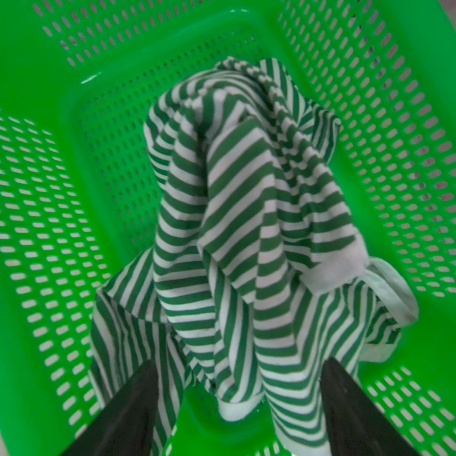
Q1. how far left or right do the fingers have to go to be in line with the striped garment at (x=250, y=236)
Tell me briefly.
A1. Best guess: 0.3 inches to the right.

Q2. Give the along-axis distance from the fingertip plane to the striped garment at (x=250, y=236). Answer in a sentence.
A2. It's 1.6 inches.

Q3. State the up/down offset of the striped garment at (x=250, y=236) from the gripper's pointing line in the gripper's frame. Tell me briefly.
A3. Approximately 1.2 inches up.

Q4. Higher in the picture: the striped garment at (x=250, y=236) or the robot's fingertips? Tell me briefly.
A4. In the picture, the striped garment at (x=250, y=236) appears higher than the robot's fingertips.

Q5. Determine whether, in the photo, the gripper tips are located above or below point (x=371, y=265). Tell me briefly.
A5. The gripper tips appear below point (x=371, y=265) in the photo.

